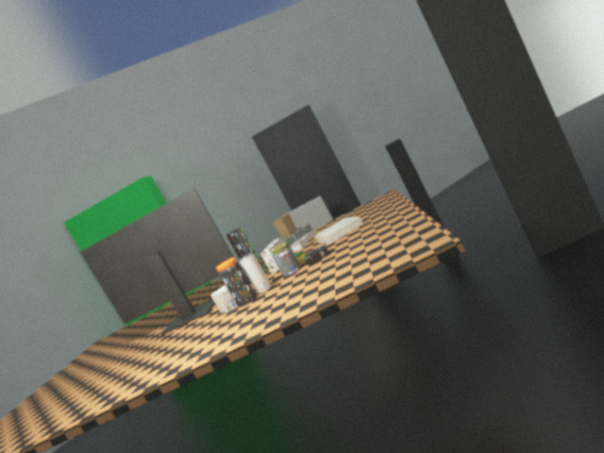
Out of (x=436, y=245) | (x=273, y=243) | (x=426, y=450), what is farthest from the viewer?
(x=273, y=243)

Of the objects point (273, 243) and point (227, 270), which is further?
point (273, 243)

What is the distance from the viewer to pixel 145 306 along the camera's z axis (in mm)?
1704

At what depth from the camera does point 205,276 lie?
5.407 feet

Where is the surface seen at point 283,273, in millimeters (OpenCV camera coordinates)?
(-63, 159, 1494)

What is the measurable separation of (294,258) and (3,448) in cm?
102.7

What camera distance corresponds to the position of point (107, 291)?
1.710 m

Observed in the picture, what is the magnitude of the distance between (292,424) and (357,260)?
3.905 feet

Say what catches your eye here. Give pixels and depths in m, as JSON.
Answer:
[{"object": "box", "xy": [339, 229], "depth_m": 1.653}, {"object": "monitor", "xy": [160, 260], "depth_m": 1.628}, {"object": "jar", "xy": [285, 260], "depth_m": 1.477}]

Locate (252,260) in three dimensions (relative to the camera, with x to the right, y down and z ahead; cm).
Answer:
(-16.2, 10.9, 143.7)

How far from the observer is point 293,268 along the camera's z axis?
1484mm

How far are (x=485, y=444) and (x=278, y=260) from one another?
87.7cm

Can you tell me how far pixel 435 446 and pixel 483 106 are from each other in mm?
1622

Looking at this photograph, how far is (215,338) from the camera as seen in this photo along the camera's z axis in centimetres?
123.5

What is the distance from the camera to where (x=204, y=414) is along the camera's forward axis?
2.659 meters

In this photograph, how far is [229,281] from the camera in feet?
4.594

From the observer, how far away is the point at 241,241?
1.728m

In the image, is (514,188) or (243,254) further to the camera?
(514,188)
